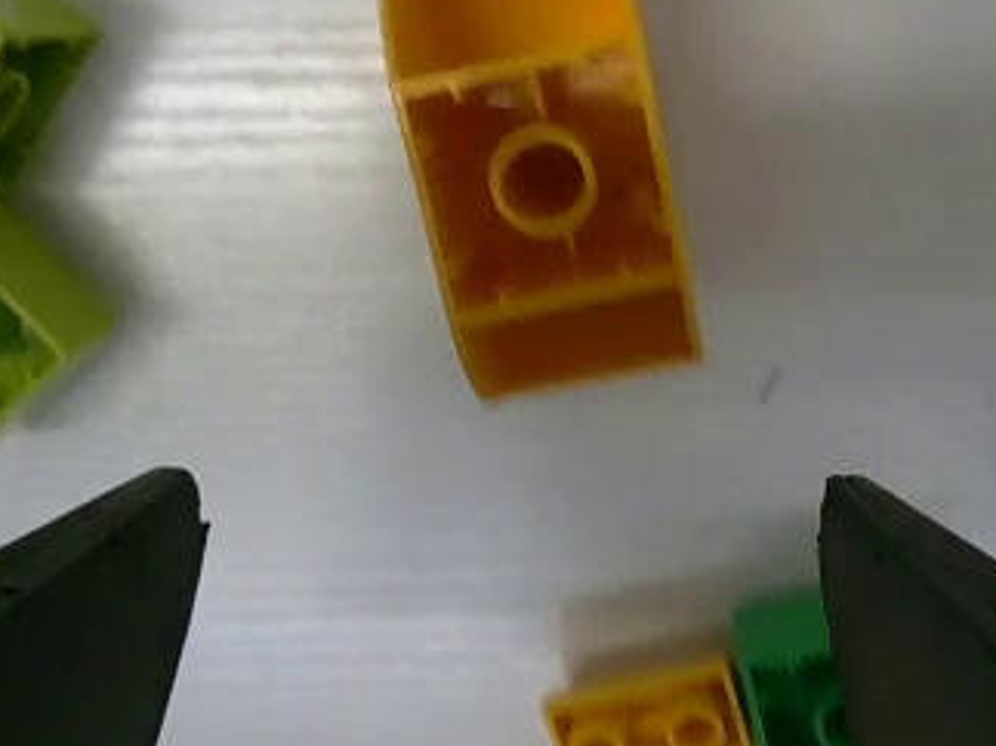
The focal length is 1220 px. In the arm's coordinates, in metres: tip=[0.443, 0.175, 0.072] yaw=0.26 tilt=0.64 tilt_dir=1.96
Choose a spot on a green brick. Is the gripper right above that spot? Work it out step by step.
Green brick: pixel (781, 639)
Spot straight below the gripper: (550, 386)
Gap right in the picture ~ 0.038 m
Gap up in the picture ~ -0.036 m
Picture right, in the arm's axes = (cos(yaw), sin(yaw)) = (cos(0.26), sin(0.26)) = (0.966, 0.257)
Picture up, in the arm's axes = (-sin(yaw), cos(yaw)) = (-0.257, 0.966)
Move = gap right * picture right + gap up * picture up = 0.038 * (0.966, 0.257) + (-0.036) * (-0.257, 0.966) = (0.046, -0.025) m
Target = tip + move = (0.443, 0.175) + (0.046, -0.025) = (0.489, 0.150) m
Length of the move = sqrt(0.046**2 + (-0.025)**2) = 0.052 m
Lined up (within 0.02 m)? 0.052 >= 0.02, so no
